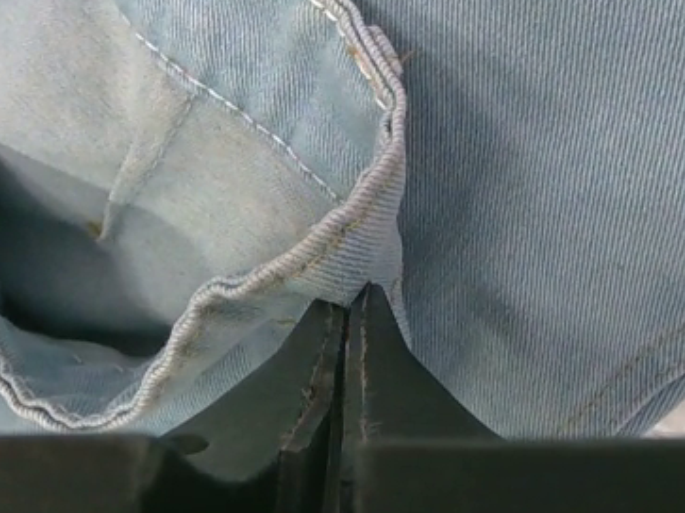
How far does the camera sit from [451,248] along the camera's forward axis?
0.177 meters

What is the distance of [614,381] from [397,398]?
0.098m

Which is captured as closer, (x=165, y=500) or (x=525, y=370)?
(x=165, y=500)

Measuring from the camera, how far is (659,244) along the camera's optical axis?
0.504 ft

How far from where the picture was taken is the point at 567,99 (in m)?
0.155

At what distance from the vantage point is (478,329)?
17.9cm

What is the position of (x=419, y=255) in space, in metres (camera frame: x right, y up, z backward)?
(0.019, 0.000, -0.180)

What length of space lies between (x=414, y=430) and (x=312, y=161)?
0.101 meters

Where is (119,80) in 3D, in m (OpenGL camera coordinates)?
(-0.056, 0.045, -0.189)

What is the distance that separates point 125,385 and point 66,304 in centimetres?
3.4

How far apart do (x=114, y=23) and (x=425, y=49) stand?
0.081 meters

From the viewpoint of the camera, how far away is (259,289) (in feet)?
0.515

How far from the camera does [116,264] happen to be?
0.697 feet

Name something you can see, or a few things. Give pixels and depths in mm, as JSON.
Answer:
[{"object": "denim skirt", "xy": [678, 33], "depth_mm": 143}]

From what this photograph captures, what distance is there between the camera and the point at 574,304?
16.6cm

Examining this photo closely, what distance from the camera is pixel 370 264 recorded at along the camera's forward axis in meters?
0.152

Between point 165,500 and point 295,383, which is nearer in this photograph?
point 165,500
